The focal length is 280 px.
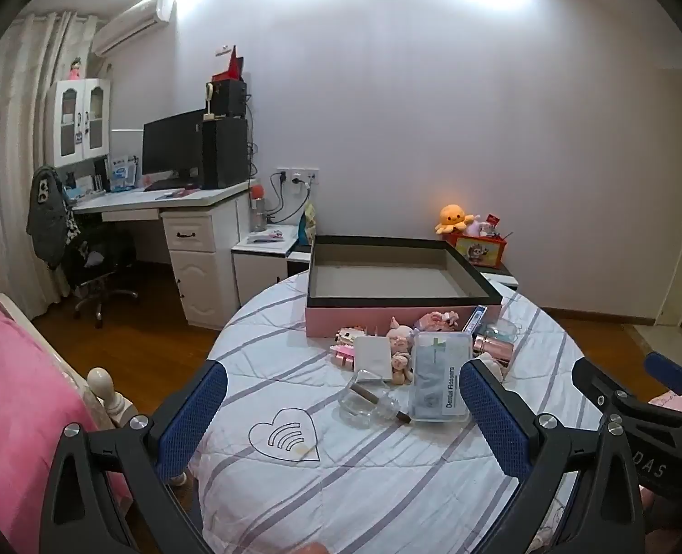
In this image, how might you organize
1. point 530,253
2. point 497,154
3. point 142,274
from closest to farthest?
point 497,154
point 530,253
point 142,274

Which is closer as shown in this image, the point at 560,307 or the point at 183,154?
the point at 183,154

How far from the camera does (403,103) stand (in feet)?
4.13

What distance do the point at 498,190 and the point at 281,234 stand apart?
49.58 inches

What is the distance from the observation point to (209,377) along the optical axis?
0.278ft

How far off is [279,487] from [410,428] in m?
0.13

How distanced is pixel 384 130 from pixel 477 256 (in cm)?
83.1

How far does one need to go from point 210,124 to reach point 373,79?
34.21 inches

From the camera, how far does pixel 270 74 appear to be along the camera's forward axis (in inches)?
49.44

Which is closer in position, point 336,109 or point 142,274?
point 336,109

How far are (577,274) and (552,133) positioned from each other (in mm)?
1003

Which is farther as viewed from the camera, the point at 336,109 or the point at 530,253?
the point at 530,253

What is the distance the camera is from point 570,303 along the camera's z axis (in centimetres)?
157.9

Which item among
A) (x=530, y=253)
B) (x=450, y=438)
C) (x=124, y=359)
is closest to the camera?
(x=450, y=438)

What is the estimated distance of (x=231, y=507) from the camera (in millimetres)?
153

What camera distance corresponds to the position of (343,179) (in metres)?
1.49

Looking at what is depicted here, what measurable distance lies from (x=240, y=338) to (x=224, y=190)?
1093 millimetres

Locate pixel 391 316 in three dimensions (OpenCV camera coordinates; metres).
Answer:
(0.065, 0.050, 0.352)

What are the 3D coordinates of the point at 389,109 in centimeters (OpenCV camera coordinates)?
(25.5, -89.0, 128.5)

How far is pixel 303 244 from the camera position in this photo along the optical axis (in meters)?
1.48

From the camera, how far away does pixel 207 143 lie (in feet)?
3.77

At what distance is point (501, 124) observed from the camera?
47.51 inches

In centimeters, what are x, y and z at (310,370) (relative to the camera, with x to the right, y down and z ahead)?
(-3.4, 10.6, 30.4)
